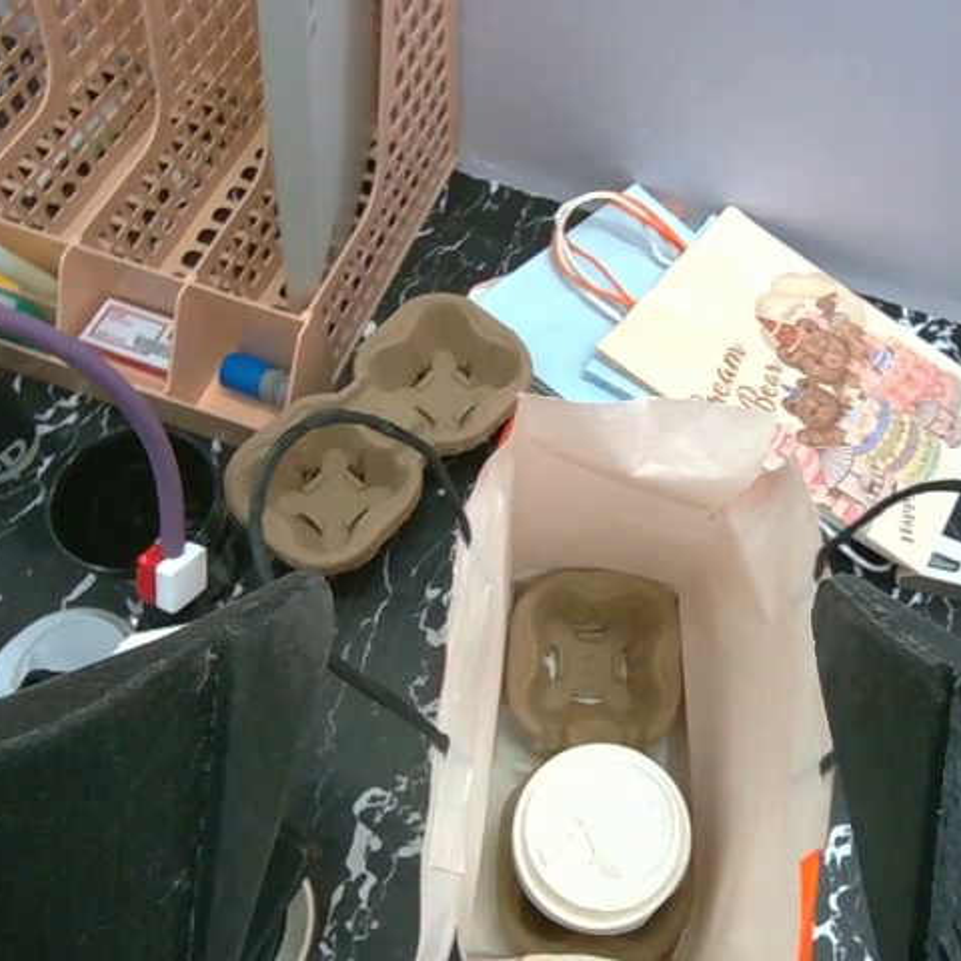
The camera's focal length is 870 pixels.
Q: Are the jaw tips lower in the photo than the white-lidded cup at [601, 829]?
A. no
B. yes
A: A. no
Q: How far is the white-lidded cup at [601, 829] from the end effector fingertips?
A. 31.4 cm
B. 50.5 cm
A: A. 31.4 cm
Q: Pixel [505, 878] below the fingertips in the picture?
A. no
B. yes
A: B. yes
